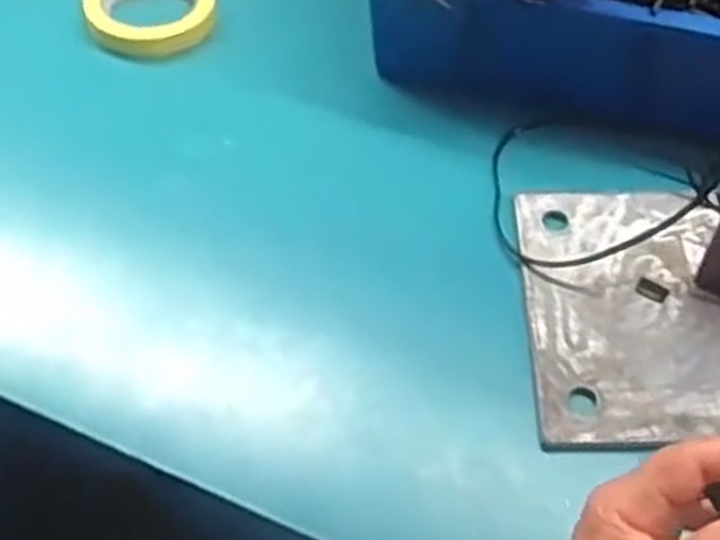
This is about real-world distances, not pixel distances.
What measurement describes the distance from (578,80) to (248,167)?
0.829 feet

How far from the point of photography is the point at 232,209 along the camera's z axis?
701 millimetres

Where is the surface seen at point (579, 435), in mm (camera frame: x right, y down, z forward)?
(130, 96, 560)

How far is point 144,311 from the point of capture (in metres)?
0.66

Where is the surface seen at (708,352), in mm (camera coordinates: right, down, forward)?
(222, 51, 598)

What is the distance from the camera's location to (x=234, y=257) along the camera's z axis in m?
0.69

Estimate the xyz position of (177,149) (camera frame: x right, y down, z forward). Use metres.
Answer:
(-0.138, -0.094, 0.739)

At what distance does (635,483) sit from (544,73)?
1.209 ft

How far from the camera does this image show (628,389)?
581 millimetres

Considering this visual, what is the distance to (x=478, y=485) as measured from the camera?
1.821 ft

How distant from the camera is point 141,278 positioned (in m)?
0.68

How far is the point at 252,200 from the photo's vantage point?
0.70 meters

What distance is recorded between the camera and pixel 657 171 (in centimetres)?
67.4

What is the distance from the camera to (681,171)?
0.66m
